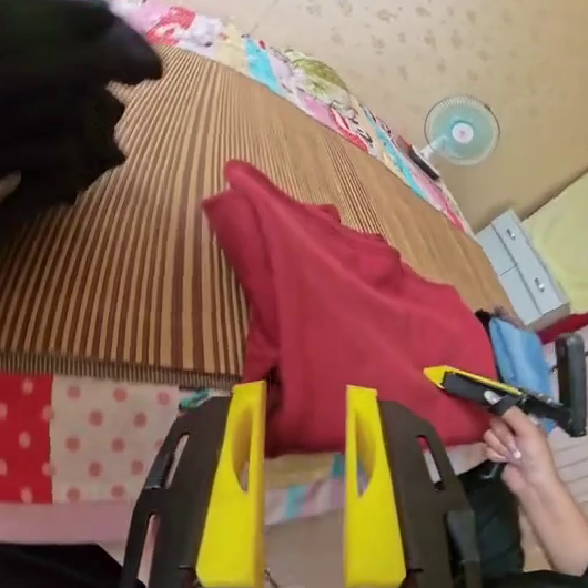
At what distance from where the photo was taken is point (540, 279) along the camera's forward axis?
2203 millimetres

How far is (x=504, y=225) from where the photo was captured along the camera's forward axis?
2571 millimetres

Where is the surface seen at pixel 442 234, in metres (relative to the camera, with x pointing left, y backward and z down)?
(-0.580, -1.196, -0.266)

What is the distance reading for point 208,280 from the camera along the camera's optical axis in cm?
32.9

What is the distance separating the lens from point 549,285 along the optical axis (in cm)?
213.1

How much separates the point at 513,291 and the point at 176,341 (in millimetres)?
2887

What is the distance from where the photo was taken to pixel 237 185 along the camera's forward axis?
0.386m

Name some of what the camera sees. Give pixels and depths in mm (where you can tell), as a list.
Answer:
- red shirt [338,316]
- fan [460,133]: 1692 mm

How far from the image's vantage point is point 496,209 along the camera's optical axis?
102.90 inches

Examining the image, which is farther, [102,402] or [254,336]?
[254,336]

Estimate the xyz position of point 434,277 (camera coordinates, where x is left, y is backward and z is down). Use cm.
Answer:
(-38.4, -83.1, -6.1)

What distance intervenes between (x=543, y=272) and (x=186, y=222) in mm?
2881

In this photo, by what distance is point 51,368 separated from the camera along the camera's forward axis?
0.187m

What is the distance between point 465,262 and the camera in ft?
3.985

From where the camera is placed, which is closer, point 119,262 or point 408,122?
point 119,262

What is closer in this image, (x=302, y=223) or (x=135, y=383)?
(x=135, y=383)

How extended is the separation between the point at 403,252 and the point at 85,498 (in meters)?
0.792

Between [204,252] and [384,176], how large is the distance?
959mm
